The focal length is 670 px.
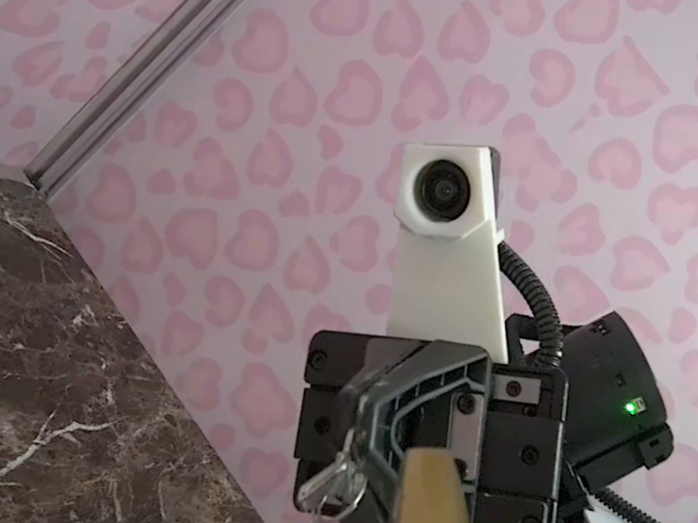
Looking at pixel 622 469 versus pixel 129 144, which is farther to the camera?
pixel 129 144

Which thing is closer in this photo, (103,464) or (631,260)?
(103,464)

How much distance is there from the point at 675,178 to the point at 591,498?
0.482m

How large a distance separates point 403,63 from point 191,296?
376mm

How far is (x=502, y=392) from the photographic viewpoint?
24.9cm

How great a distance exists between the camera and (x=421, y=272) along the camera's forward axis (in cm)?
26.0

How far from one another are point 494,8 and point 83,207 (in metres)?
0.562

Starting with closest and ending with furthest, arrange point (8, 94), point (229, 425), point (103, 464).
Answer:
point (103, 464), point (8, 94), point (229, 425)

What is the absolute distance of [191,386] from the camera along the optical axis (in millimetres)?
878

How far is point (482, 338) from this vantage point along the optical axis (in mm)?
255

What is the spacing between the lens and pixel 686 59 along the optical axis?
711 mm

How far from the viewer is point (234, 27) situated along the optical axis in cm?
85.4

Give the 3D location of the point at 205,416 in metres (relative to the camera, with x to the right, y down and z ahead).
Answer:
(-0.179, 0.189, 0.873)

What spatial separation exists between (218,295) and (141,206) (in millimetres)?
146

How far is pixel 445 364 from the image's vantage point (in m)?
0.215

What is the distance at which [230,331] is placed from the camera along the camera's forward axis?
2.838 ft

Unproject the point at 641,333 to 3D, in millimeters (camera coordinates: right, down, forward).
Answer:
(334, 78, 725)
